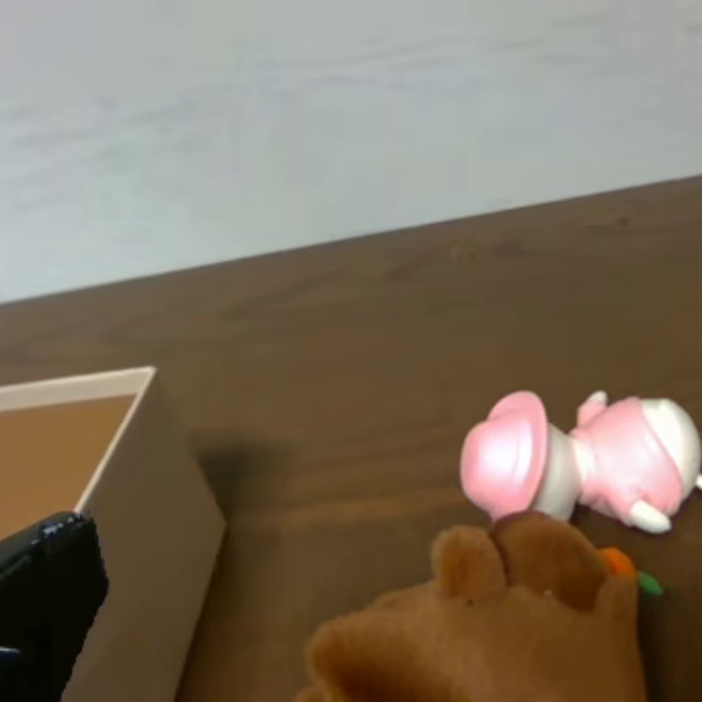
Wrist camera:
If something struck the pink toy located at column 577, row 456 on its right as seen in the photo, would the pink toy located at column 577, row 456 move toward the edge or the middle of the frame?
the middle
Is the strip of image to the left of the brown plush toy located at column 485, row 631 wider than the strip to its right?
yes
